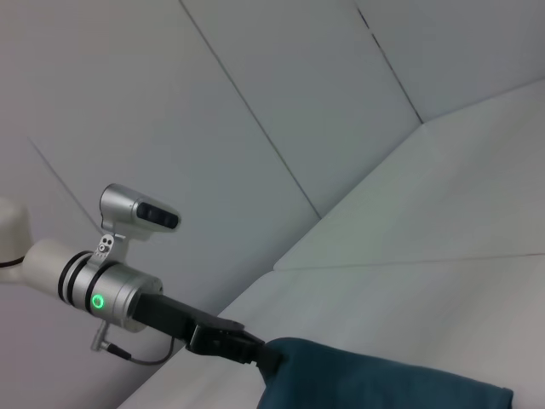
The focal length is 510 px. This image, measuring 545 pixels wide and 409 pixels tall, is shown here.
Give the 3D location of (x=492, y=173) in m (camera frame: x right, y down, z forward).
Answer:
(0.329, -0.051, 0.796)

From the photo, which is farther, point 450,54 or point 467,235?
point 450,54

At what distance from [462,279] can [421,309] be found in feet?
0.195

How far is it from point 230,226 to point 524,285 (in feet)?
2.111

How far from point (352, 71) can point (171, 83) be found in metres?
0.445

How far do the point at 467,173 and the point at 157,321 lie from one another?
0.573 m

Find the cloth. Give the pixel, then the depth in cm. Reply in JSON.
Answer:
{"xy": [383, 384], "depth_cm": 46.5}

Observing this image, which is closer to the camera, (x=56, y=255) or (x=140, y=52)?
(x=56, y=255)

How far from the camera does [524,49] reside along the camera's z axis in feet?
3.411

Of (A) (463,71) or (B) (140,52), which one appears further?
(A) (463,71)

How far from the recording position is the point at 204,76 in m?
1.041

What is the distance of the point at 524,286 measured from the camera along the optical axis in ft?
1.686

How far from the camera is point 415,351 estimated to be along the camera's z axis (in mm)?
526

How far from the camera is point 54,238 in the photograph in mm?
902

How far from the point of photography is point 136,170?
97.3cm

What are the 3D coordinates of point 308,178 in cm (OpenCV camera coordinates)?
(7.0, -6.3, 114.9)

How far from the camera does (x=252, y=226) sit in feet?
3.550

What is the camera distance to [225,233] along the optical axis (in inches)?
41.45
